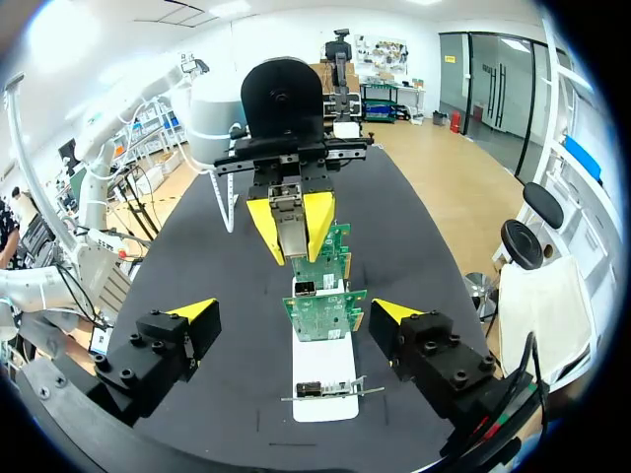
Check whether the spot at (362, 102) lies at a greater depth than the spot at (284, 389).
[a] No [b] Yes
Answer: [b]
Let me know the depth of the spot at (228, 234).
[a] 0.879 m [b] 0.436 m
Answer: [b]
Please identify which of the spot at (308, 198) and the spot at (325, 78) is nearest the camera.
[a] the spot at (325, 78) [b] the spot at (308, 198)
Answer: [b]
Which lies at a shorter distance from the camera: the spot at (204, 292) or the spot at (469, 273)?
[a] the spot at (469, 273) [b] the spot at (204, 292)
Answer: [b]
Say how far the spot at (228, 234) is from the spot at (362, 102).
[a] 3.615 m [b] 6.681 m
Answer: [a]
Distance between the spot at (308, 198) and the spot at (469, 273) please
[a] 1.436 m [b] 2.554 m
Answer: [a]
